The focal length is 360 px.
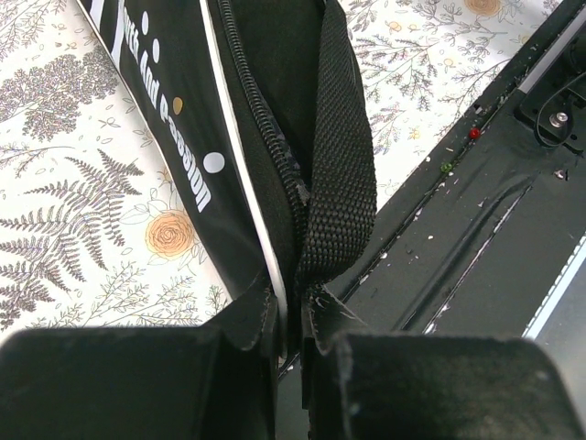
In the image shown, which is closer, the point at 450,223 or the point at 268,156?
the point at 268,156

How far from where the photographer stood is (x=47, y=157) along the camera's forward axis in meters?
0.307

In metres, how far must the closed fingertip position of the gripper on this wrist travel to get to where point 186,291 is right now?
0.154

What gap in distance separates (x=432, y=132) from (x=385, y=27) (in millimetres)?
131

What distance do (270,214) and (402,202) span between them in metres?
0.211

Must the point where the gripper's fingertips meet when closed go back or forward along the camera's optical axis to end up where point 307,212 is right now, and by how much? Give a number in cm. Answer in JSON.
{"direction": "back", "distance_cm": 2.6}

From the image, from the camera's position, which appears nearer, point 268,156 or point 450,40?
point 268,156

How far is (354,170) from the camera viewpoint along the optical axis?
12.5 cm

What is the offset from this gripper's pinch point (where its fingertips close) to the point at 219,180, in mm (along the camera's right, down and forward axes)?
(-32, -39, 12)

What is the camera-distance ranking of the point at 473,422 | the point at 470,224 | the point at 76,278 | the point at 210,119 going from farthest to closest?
1. the point at 470,224
2. the point at 76,278
3. the point at 210,119
4. the point at 473,422

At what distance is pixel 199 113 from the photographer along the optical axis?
16.5 cm

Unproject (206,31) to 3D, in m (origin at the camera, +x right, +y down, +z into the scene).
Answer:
(-0.037, -0.082, 0.151)

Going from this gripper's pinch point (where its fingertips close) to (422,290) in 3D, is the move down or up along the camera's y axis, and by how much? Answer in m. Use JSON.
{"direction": "down", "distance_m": 0.033}

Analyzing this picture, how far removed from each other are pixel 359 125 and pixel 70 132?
292 mm

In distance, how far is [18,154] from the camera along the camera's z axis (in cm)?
30.7

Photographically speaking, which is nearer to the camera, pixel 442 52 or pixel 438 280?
pixel 438 280

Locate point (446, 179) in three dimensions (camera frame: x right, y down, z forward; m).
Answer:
(0.134, -0.039, 0.314)

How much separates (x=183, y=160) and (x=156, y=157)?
142 millimetres

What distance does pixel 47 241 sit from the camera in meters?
0.284

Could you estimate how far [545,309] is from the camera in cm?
27.8

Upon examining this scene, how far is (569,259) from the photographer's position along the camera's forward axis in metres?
0.291

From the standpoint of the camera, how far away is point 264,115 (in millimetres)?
142

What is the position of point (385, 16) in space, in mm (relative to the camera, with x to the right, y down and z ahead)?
(96, -219, 374)

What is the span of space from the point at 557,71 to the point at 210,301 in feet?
1.285

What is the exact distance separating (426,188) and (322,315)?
0.253m

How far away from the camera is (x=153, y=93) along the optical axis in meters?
0.202

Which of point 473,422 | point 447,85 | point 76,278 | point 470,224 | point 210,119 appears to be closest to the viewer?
point 473,422
